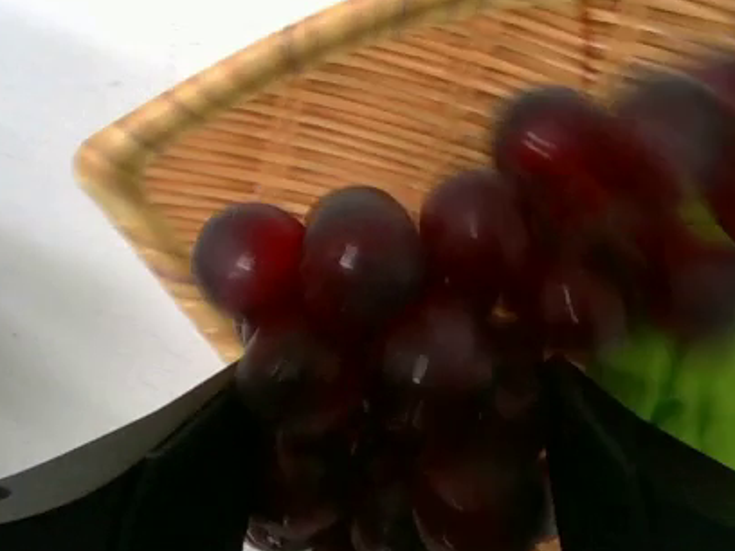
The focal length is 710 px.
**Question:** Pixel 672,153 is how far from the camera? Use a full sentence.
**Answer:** Pixel 672,153 appears at a camera distance of 13.3 centimeters.

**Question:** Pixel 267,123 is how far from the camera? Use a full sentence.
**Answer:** Pixel 267,123 appears at a camera distance of 19.1 centimeters.

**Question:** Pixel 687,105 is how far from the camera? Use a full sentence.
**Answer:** Pixel 687,105 appears at a camera distance of 13.7 centimeters.

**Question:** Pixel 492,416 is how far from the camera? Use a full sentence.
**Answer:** Pixel 492,416 appears at a camera distance of 11.7 centimeters.

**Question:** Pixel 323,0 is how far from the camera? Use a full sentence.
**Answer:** Pixel 323,0 appears at a camera distance of 21.4 centimeters.

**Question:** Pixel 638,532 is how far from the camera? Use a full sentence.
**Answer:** Pixel 638,532 appears at a camera distance of 7.0 centimeters.

